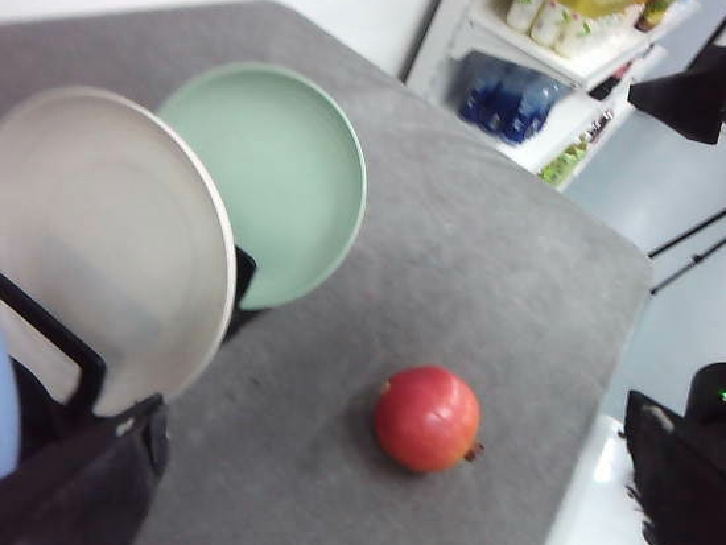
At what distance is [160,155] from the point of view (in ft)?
1.246

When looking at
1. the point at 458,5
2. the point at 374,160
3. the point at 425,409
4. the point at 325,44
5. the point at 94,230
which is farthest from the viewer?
the point at 458,5

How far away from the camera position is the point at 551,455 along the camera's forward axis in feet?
1.774

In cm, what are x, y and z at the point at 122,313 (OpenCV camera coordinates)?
(-16.2, 2.8, 41.6)

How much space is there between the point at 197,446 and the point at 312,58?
27.80 inches

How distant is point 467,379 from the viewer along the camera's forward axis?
0.572m

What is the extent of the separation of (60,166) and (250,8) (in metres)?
0.712

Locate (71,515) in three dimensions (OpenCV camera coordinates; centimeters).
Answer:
(-4.1, 3.4, 8.8)

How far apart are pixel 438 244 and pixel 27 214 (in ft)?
1.416

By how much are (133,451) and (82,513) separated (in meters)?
0.015

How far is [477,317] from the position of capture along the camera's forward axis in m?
0.642

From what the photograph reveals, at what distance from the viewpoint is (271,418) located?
470mm

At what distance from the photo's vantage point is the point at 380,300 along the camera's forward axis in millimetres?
609

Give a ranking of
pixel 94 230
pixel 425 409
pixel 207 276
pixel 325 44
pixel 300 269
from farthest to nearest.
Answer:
1. pixel 325 44
2. pixel 300 269
3. pixel 425 409
4. pixel 94 230
5. pixel 207 276

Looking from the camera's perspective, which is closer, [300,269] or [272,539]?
[272,539]

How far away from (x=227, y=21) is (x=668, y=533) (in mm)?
988

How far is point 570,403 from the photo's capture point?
597 millimetres

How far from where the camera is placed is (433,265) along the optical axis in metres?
0.680

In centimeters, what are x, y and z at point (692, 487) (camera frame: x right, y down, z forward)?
(5.1, 3.4, 9.1)

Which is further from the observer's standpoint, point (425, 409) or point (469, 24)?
point (469, 24)

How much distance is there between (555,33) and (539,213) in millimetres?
827

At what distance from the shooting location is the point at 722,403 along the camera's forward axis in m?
0.481

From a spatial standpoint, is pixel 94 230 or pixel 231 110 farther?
pixel 231 110
